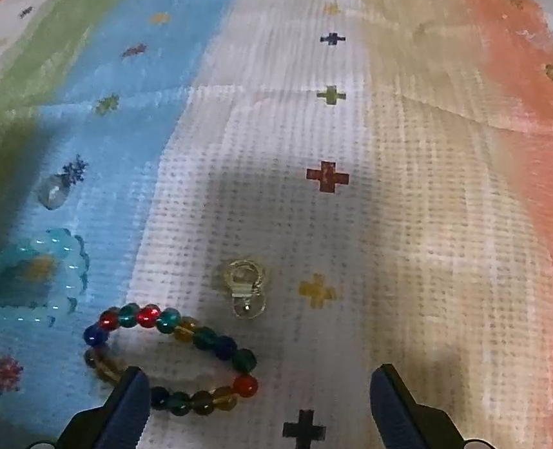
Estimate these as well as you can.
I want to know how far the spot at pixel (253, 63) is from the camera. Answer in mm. It's 243mm away.
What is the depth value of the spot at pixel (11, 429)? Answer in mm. Depth: 135mm.
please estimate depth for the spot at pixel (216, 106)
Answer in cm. Approximately 22.3cm.
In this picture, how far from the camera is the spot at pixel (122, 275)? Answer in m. It's 0.173m away.
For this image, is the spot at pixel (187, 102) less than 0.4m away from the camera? yes
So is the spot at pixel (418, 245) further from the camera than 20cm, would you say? no
